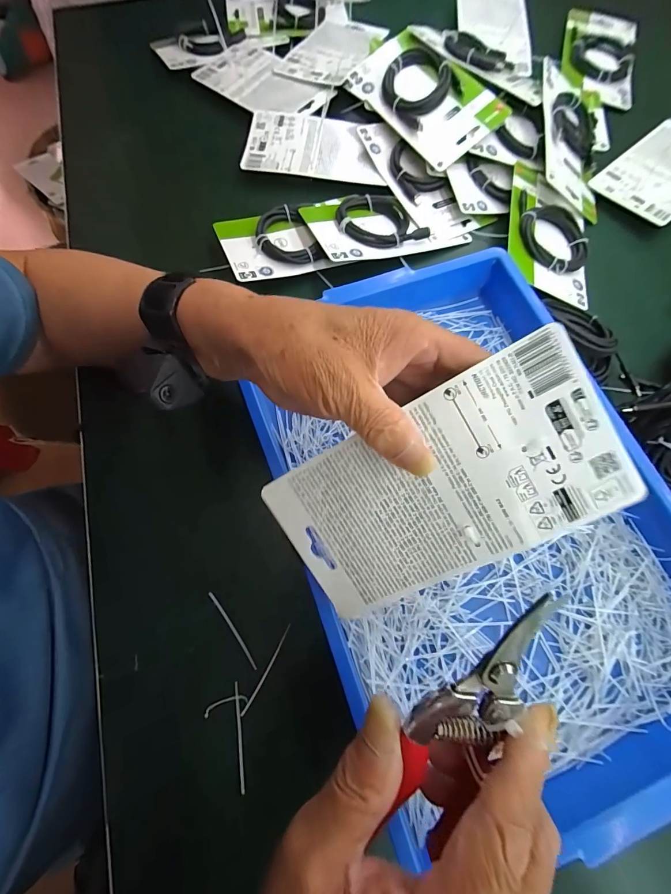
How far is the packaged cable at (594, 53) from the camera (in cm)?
49.2
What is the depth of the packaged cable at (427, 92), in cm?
41.1
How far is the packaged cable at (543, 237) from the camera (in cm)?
38.0
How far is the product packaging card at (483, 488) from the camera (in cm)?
19.3
